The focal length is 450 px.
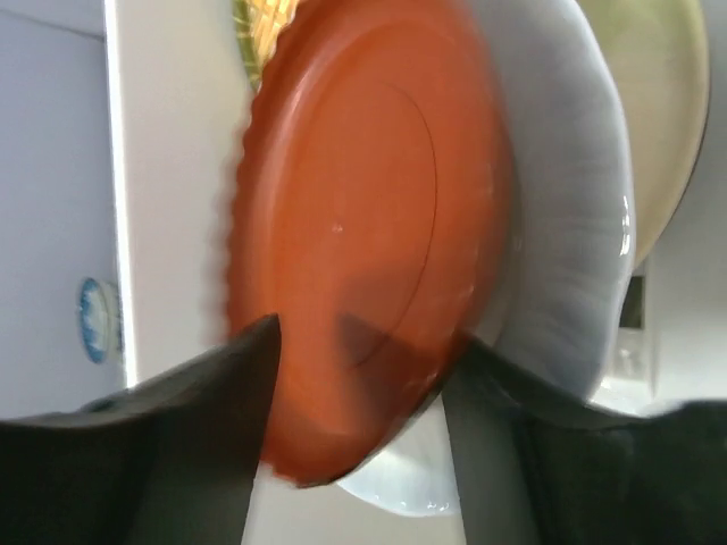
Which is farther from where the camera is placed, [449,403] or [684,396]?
[684,396]

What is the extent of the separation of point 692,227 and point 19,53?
32.04 inches

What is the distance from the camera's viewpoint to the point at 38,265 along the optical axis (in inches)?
25.48

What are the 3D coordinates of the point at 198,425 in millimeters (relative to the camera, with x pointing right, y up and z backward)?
(-32, -28, -81)

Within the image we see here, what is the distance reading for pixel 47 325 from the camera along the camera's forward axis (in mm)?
660

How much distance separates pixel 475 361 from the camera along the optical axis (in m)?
0.101

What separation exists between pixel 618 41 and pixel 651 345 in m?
0.130

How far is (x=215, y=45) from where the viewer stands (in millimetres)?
248

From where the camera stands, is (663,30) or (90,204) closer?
(663,30)

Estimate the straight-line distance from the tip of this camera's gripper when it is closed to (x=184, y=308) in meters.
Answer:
0.134

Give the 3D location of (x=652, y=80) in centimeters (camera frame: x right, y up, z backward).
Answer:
(10.4, 7.1, -16.4)

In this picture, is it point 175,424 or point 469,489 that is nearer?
point 175,424

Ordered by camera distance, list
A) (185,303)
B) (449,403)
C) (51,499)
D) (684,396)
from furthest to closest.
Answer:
(185,303)
(684,396)
(449,403)
(51,499)

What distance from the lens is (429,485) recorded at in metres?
0.149

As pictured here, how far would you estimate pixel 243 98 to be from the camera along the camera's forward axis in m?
0.262

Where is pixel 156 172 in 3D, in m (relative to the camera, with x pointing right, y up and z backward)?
(-0.113, 0.051, -0.232)

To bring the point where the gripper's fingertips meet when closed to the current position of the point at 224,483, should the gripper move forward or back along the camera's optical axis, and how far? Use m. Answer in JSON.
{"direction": "back", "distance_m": 0.054}

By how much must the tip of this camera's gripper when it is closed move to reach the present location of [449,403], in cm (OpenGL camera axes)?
(2.6, -1.8, 2.8)

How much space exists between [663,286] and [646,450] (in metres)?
0.189

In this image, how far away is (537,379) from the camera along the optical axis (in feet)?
0.296

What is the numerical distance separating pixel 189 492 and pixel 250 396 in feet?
0.120

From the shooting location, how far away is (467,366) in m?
0.102

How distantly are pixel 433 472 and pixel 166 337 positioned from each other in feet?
0.523

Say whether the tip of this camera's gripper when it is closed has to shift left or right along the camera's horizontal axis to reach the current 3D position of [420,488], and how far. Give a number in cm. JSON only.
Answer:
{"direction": "right", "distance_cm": 2.2}

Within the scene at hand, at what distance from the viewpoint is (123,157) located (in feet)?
0.730

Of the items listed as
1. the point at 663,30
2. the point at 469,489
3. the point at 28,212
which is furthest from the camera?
the point at 28,212

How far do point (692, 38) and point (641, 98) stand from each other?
0.075 feet
